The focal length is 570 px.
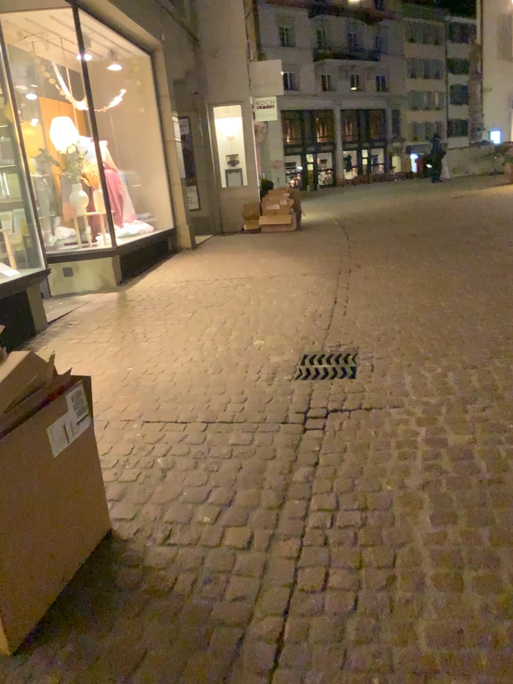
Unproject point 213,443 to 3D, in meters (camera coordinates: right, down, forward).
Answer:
(-0.20, 0.52, 2.70)

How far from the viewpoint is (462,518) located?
6.40ft

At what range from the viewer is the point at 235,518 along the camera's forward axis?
7.09 ft

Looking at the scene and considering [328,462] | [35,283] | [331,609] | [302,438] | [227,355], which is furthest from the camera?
[35,283]

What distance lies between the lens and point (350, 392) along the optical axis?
3064 mm

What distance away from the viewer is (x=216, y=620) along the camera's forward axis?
67.3 inches

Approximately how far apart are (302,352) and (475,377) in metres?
1.14

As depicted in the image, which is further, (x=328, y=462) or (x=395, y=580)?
(x=328, y=462)

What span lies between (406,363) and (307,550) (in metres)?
1.65

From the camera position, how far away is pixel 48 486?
175 cm

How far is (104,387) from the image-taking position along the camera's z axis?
3467 mm

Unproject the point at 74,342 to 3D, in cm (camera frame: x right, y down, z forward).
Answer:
(-139, 6, 438)

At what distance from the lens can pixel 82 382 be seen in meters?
1.98

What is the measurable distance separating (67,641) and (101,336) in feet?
9.83

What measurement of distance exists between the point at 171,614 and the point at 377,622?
62 cm

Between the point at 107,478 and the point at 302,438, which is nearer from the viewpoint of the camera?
the point at 107,478

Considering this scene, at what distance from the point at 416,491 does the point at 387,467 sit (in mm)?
207

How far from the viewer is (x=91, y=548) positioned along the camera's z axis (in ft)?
6.61

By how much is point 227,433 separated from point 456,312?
2.14m

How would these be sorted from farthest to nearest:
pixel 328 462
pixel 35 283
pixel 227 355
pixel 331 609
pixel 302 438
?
pixel 35 283, pixel 227 355, pixel 302 438, pixel 328 462, pixel 331 609

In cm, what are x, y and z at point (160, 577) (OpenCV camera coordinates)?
(-32, 81, 189)

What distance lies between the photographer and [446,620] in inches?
61.8

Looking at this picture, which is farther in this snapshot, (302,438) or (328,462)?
(302,438)
